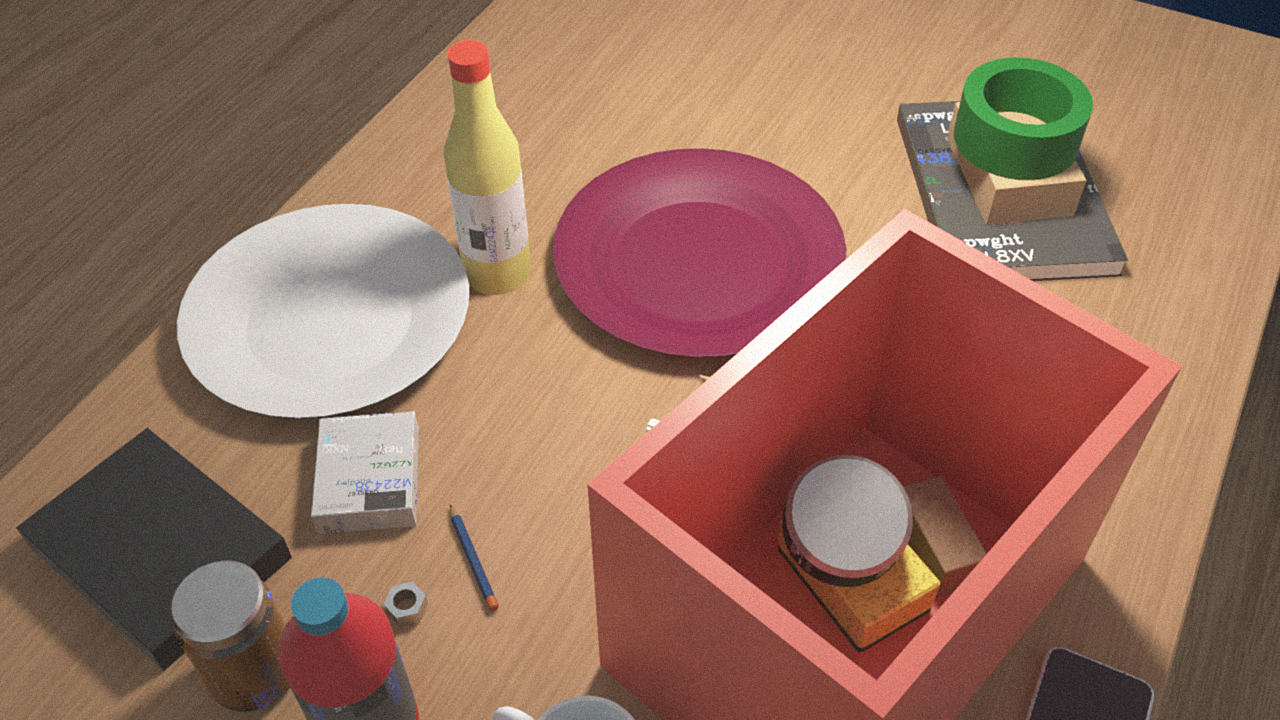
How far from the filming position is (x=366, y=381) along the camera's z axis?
101.1cm

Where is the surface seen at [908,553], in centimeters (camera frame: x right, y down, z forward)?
(18.6, 13.4, 86.5)

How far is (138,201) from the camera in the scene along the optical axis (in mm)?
2076

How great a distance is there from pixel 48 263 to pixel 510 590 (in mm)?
1414

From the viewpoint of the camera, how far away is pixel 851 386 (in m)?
0.90

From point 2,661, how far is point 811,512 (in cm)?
56.6

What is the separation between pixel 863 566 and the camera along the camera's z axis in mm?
820

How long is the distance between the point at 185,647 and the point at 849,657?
1.428ft

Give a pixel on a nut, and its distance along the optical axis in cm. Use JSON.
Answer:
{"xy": [403, 594], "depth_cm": 88.8}

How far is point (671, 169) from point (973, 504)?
0.42m

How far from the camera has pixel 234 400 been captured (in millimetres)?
980

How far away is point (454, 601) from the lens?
0.89 meters

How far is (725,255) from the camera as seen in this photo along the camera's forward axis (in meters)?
1.11

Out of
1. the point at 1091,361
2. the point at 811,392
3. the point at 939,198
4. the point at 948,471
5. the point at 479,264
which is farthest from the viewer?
the point at 939,198

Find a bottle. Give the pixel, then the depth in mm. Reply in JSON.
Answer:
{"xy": [343, 657], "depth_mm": 719}

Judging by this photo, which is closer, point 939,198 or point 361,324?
point 361,324

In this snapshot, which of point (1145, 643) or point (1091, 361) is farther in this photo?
point (1145, 643)

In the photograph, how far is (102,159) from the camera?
84.42 inches

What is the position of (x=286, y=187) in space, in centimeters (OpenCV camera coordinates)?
(-59.2, -28.9, 209.5)
